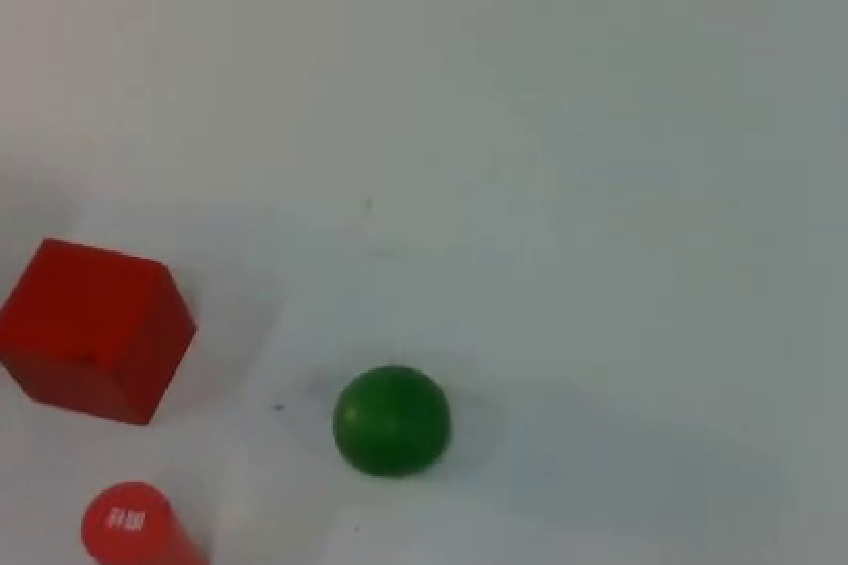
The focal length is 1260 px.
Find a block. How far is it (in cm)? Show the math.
Pixel: (92, 334)
Endpoints: (15, 290), (174, 370)
Apparent size = √((174 - 15)² + (370 - 290)²) = 178 px
Physical size ≈ 6.5 cm
Distance from the camera = focal length × physical size / apparent size = 1260 × 6.5 / 178 = 46.0 cm
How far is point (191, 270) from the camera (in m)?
0.541
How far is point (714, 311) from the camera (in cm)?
54.2
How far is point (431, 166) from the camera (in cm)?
57.8
